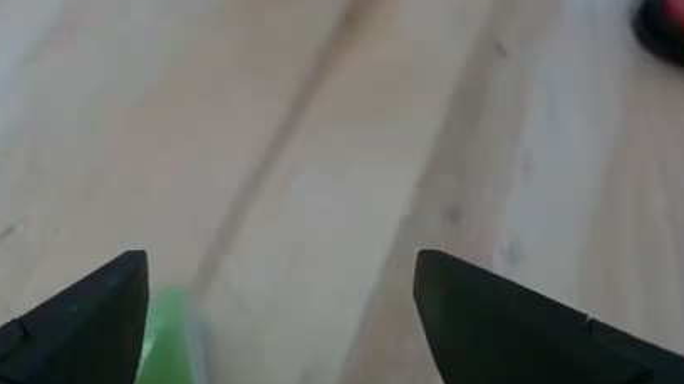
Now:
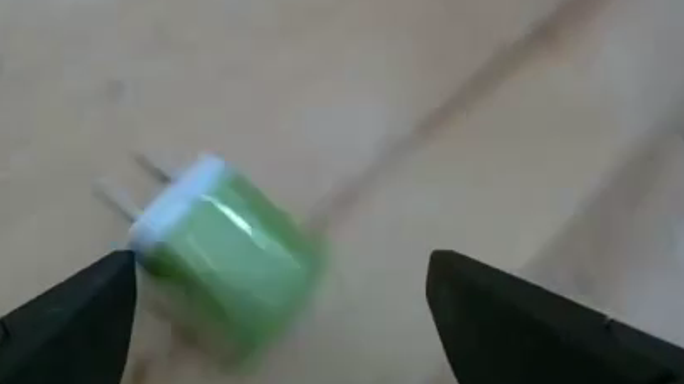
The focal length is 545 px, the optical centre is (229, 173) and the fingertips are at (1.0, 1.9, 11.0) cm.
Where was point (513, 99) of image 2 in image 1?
[342, 86]
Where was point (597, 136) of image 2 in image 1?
[424, 83]
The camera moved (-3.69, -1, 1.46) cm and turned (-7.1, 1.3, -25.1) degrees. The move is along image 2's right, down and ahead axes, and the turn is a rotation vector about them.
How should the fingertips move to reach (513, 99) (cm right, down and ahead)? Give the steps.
Same point in image 1: (342, 86)
Lens distortion: small
Without the rotation = (342, 86) rotated by (7.1, -1.3, 25.1) degrees = (373, 73)
Disparity in x = 373 - 513 = -140 px
Pixels from centre = 373 - 229 = 144 px
Depth = (focal length * move right - pixels from centre * move ahead) / disparity = (545 * (-3.69) - 144 * 1.46) / (-140) = (-2011.05 - 210.24) / (-140) = -2221.29 / (-140) = 15.9 cm
Right of the camera = (x - centre x) * depth / focal length = (513 - 229) * 15.9 / 545 = 8.3 cm
Down from the camera = (y - centre y) * depth / focal length = (99 - 173) * 15.9 / 545 = -2.2 cm
Offset = (right, down, depth) - fingertips = (8.3, -2.2, 15.9) - (1.0, 1.9, 11.0) = (7.3, -4.1, 4.9) cm
Between the fingers? no
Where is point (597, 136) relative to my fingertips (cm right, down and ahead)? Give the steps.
Same point in image 1: (424, 83)
Lens distortion: small
Without the rotation = (424, 83) rotated by (7.1, -1.3, 25.1) degrees = (448, 106)
Disparity in x = 448 - 597 = -149 px
Pixels from centre = 448 - 229 = 219 px
Depth = (focal length * move right - pixels from centre * move ahead) / disparity = (545 * (-3.69) - 219 * 1.46) / (-149) = (-2011.05 - 319.74) / (-149) = -2330.79 / (-149) = 15.6 cm
Right of the camera ~ 10.7 cm
Down from the camera ~ -1.1 cm
Offset = (right, down, depth) - fingertips = (10.7, -1.1, 15.6) - (1.0, 1.9, 11.0) = (9.7, -3.0, 4.6) cm
Between the fingers? no
